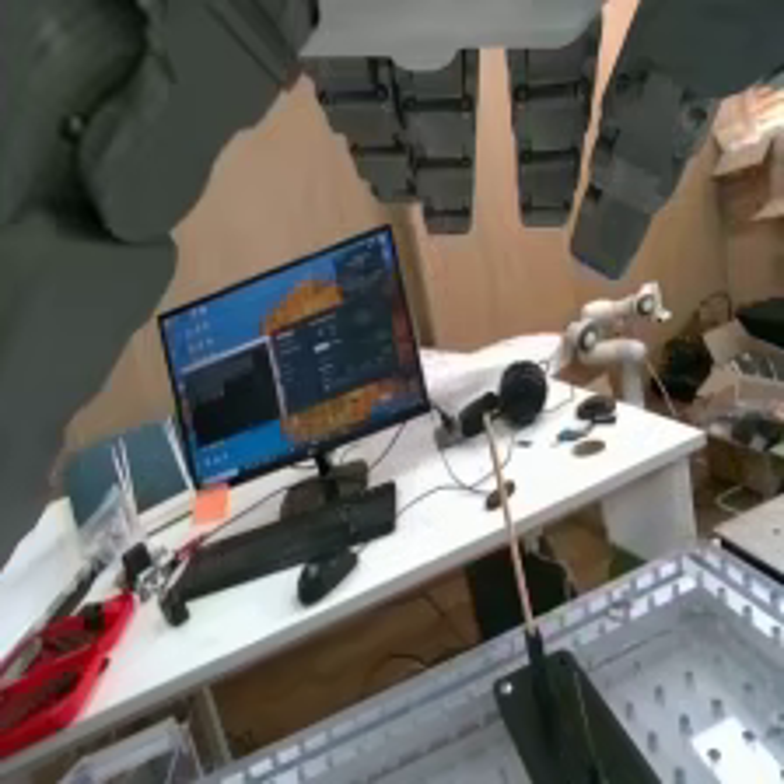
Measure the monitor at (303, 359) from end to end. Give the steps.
Actual span ~ 53.8 cm
Edges: (178, 409), (410, 318)
Span in pixels = sqrt((410 - 178)**2 + (409 - 318)**2) = 249 px
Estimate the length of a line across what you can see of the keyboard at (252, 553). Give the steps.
Actual span ~ 44.1 cm
Edges: (177, 579), (393, 507)
Span in pixels = sqrt((393 - 177)**2 + (579 - 507)**2) = 228 px
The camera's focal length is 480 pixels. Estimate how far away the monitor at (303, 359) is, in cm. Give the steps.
Distance from the camera = focal length * actual span / span in pixels = 480 * 53.8 / 249 = 103.7 cm
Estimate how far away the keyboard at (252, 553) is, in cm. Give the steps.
Distance from the camera = focal length * actual span / span in pixels = 480 * 44.1 / 228 = 92.8 cm
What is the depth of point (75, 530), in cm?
124.3
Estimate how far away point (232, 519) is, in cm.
114.8
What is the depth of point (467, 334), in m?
2.664
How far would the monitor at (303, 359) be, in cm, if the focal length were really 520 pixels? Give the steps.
Distance from the camera = focal length * actual span / span in pixels = 520 * 53.8 / 249 = 112.4 cm
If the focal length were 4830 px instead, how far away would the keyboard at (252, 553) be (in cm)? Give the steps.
Distance from the camera = focal length * actual span / span in pixels = 4830 * 44.1 / 228 = 934.2 cm
